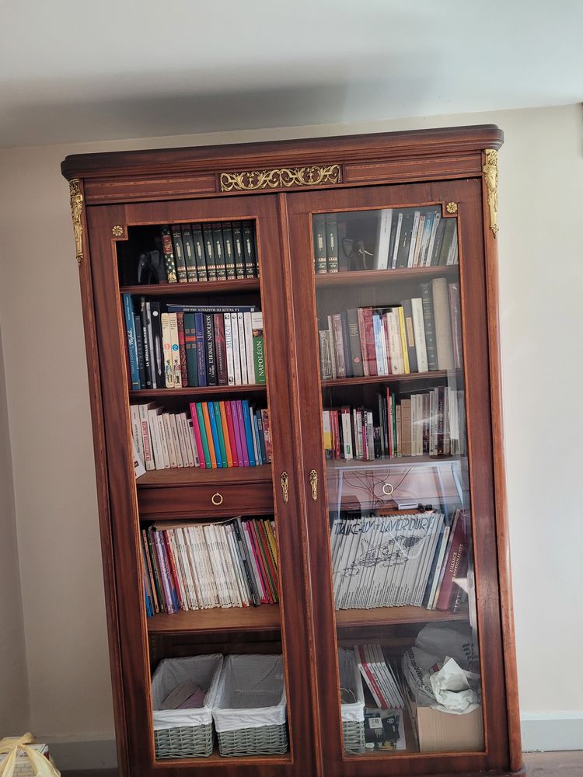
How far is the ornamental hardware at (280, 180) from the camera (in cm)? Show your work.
Opposite edges: (219, 183), (342, 174)
True span ≈ 37.6 cm
Span in pixels = √((342 - 219)² + (183 - 174)²) = 123 px
Focal length ≈ 580 px
Depth = focal length × true span / span in pixels = 580 × 37.6 / 123 = 177.3 cm
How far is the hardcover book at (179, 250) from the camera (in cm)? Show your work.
Opposite edges: (175, 225), (183, 283)
True span ≈ 20.3 cm
Span in pixels = √((183 - 175)² + (283 - 225)²) = 59 px
Depth = focal length × true span / span in pixels = 580 × 20.3 / 59 = 199.6 cm
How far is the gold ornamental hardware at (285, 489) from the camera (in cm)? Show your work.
Opposite edges: (284, 471), (284, 503)
True span ≈ 9.8 cm
Span in pixels = 503 - 471 = 32 px
Depth = focal length × true span / span in pixels = 580 × 9.8 / 32 = 177.6 cm
